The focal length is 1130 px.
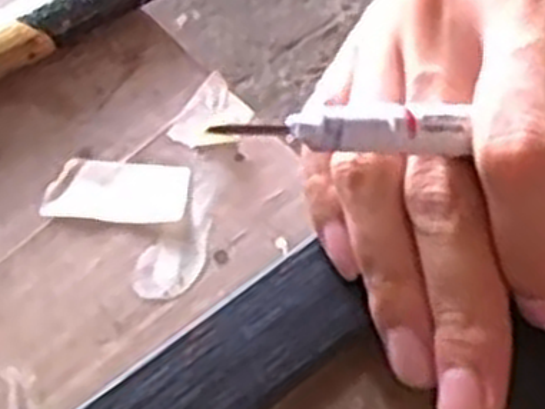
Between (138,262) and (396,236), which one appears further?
(138,262)

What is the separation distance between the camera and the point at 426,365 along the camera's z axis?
0.854 feet

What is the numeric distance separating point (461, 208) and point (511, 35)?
3.9 centimetres

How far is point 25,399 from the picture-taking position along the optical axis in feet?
0.933

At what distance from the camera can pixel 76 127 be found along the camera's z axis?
31.9cm

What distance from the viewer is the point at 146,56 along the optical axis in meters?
0.327

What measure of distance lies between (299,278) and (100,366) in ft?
0.188

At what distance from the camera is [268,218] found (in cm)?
30.3

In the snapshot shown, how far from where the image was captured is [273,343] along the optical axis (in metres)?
0.267

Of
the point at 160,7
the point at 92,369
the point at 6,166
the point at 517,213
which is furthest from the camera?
the point at 160,7

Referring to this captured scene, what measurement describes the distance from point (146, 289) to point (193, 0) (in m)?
0.998

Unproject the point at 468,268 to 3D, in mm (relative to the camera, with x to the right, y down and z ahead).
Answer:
(42, 14, 249)

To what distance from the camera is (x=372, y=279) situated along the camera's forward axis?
0.262 meters

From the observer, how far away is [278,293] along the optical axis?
27.2 centimetres

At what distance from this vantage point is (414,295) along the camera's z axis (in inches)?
10.18

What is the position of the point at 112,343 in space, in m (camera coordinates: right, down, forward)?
(-0.041, 0.036, 0.291)

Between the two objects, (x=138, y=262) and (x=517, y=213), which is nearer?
(x=517, y=213)

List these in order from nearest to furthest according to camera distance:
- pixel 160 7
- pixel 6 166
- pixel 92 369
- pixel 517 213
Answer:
pixel 517 213 < pixel 92 369 < pixel 6 166 < pixel 160 7

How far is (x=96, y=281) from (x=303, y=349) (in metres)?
0.064

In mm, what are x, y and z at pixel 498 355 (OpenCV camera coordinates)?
(49, 33, 250)

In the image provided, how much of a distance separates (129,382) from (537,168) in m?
0.103

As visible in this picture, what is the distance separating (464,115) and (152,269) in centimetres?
9.8

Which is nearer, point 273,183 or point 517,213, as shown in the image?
point 517,213
